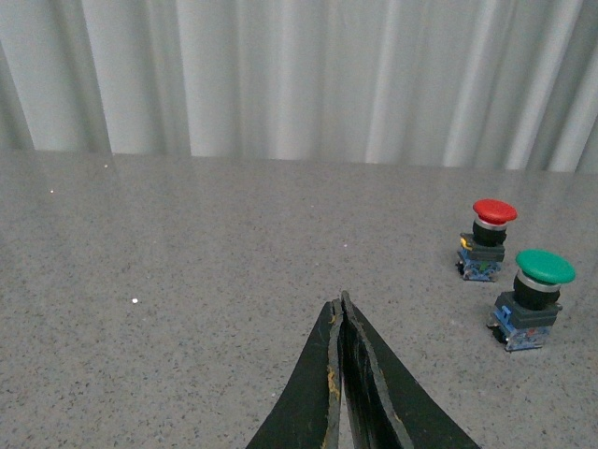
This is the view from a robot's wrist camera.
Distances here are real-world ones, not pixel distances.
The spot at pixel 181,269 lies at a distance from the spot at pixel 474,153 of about 54.8 cm.
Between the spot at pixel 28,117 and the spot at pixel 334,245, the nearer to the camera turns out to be the spot at pixel 334,245.
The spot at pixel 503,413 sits 24.2 cm from the camera.
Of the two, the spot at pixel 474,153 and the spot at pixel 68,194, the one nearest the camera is the spot at pixel 68,194.
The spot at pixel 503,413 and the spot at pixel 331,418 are 23.8 cm apart.
